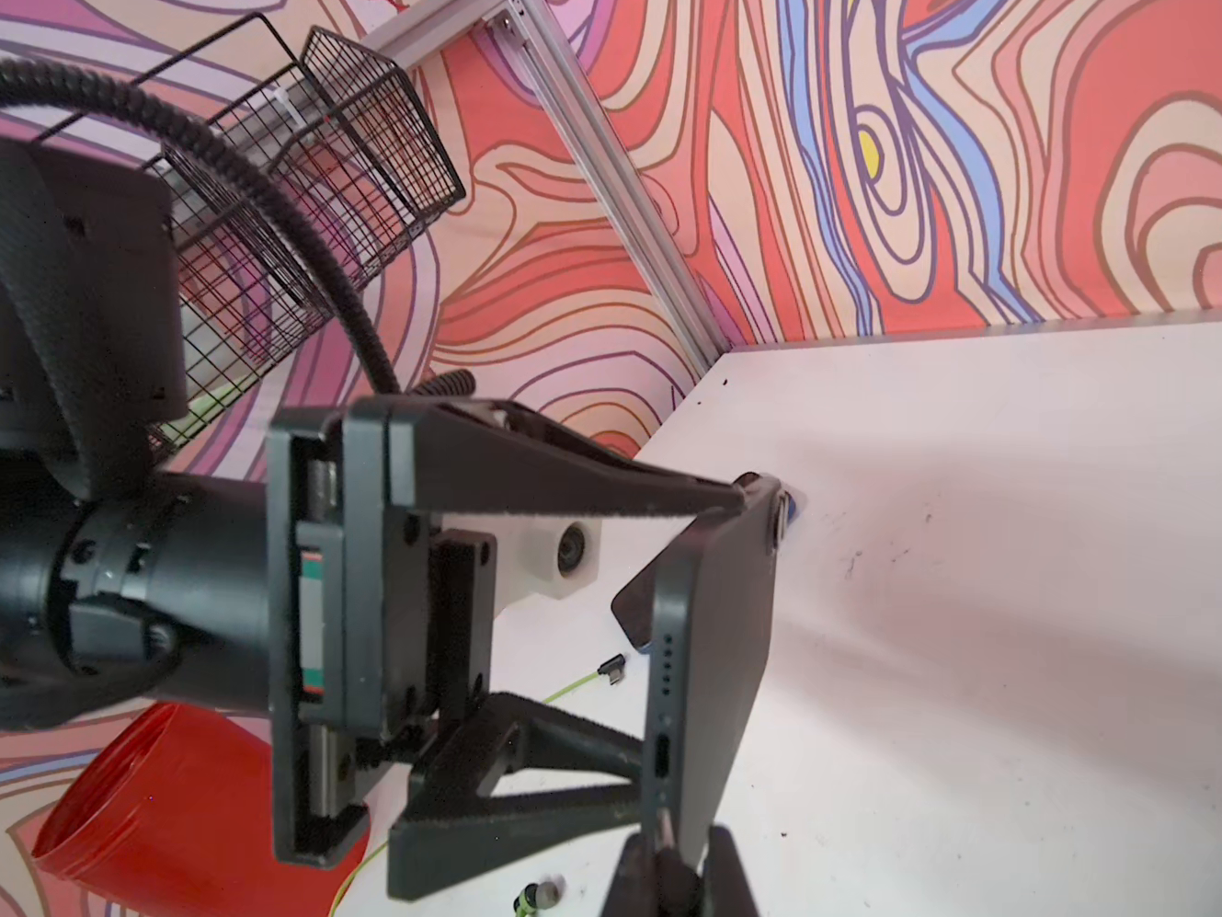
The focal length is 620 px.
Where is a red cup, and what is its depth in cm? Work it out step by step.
Pixel: (160, 828)
Opposite edges: (88, 766), (329, 908)
Size in the image = √((329 - 88)² + (908 - 766)²) = 280 px
Actual size ≈ 17.6 cm
Depth = focal length · actual size / size in the image = 620 · 17.6 / 280 = 39.0 cm
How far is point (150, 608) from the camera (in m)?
0.15
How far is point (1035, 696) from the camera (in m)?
0.27
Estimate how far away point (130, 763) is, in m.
0.39
